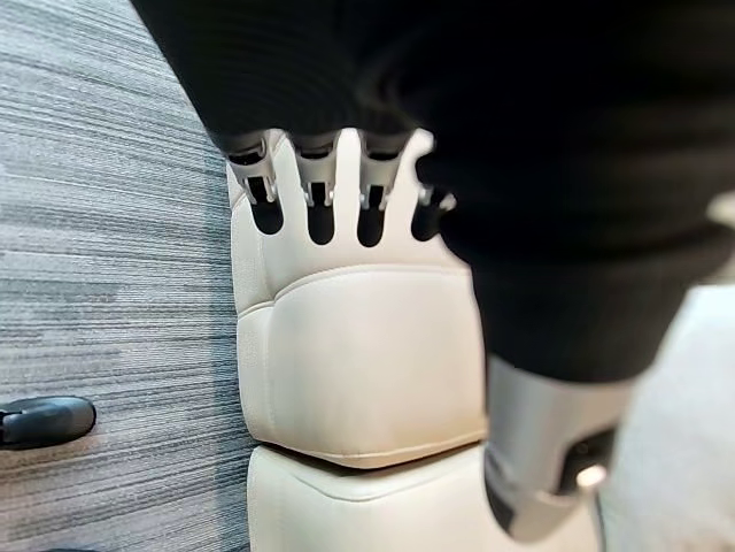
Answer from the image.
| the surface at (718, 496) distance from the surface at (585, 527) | 16 cm |
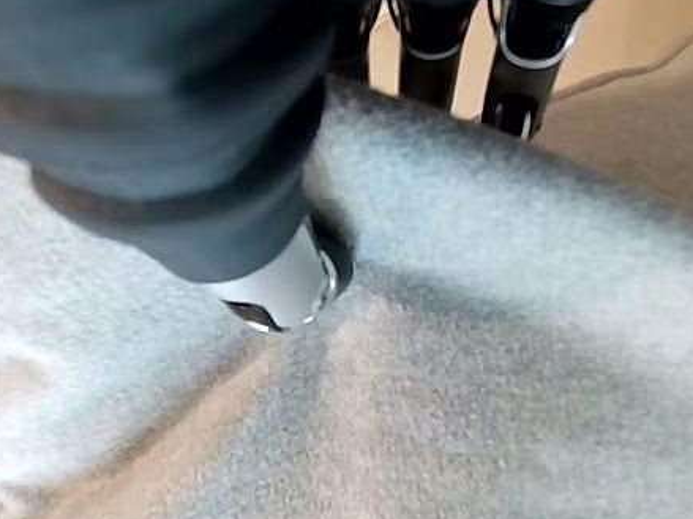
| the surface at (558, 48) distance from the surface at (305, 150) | 8 cm |
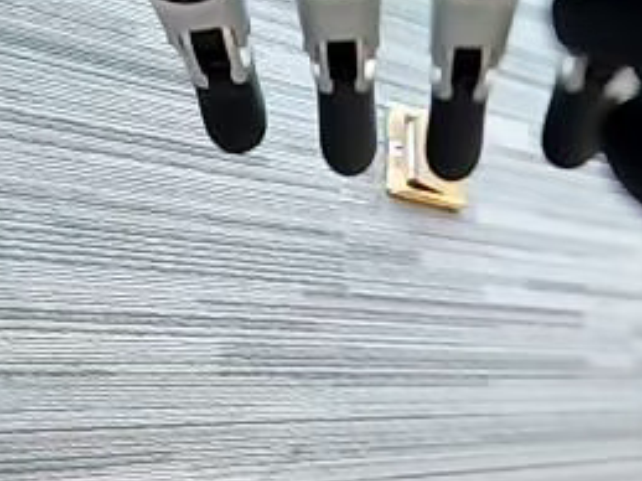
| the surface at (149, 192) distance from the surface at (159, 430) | 20 cm |
